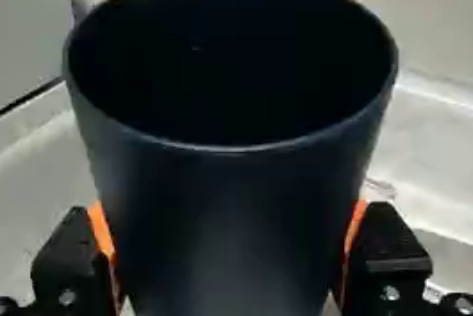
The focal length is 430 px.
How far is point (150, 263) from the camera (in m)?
0.108
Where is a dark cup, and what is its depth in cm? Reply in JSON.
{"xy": [231, 93], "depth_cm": 16.1}
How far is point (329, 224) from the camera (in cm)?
10.3
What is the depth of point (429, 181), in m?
0.371
